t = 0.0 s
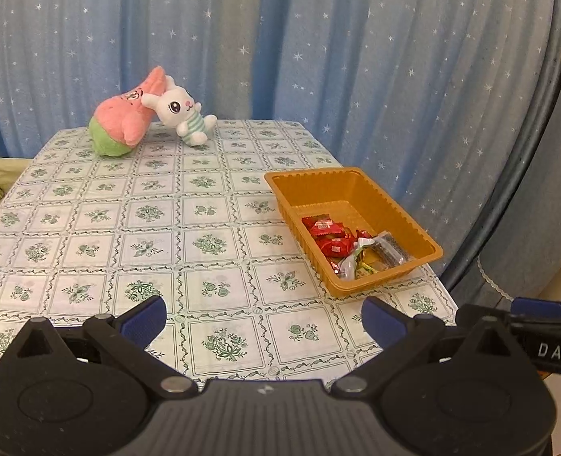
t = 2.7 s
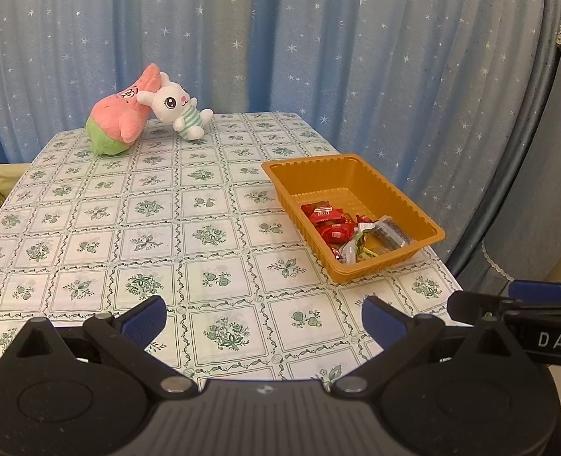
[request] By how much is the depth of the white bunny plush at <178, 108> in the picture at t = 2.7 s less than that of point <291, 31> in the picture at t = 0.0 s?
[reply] 0.157 meters.
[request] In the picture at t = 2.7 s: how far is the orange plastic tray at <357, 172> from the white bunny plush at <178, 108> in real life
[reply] 0.436 meters.
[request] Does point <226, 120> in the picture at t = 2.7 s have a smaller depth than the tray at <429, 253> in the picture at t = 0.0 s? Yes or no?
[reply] No.
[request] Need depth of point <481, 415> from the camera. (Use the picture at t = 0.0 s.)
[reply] 0.043 meters.
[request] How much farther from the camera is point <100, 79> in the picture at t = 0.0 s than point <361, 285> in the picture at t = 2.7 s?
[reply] 0.411 meters.
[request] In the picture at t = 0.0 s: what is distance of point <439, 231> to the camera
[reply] 1.325 meters.
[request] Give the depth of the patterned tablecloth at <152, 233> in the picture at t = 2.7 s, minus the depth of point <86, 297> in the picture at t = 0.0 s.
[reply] 0.110 meters.
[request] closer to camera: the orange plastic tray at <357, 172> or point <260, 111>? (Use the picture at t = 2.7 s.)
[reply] The orange plastic tray at <357, 172>.
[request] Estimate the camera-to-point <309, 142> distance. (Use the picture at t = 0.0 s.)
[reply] 0.822 meters.
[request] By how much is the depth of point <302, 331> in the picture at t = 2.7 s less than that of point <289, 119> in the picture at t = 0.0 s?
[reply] 0.643 meters.
